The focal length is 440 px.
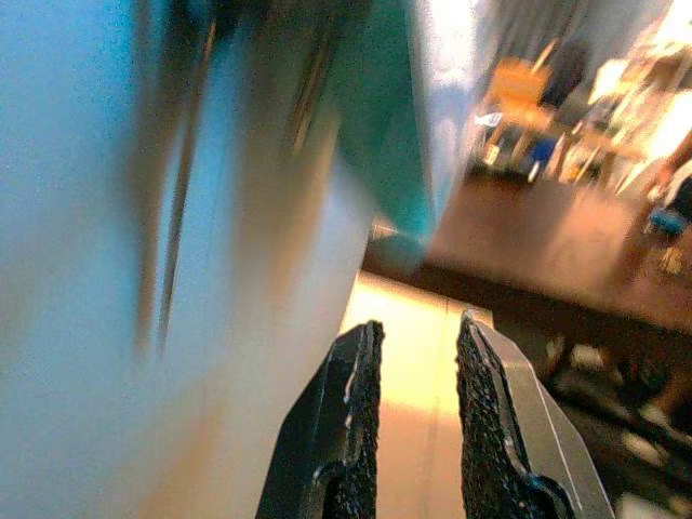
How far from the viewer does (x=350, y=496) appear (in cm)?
6.7

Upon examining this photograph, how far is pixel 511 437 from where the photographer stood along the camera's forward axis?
7.3 cm

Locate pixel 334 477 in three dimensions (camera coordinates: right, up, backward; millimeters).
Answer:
(-2, -34, -67)

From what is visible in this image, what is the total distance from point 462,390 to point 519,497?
31mm

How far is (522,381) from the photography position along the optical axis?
8.4cm

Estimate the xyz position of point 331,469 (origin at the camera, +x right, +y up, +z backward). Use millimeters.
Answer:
(-3, -33, -68)

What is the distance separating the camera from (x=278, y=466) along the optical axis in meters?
0.072

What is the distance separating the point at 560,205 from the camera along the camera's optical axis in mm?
921

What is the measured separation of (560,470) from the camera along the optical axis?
0.066 metres

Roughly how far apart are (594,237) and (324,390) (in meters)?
0.922

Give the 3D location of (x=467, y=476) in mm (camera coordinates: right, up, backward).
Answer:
(22, -41, -82)

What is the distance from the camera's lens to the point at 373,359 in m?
0.095

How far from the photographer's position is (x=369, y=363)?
9.3 centimetres

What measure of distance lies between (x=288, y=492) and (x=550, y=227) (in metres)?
0.898

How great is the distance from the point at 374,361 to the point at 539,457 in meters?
0.038

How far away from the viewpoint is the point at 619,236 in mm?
881
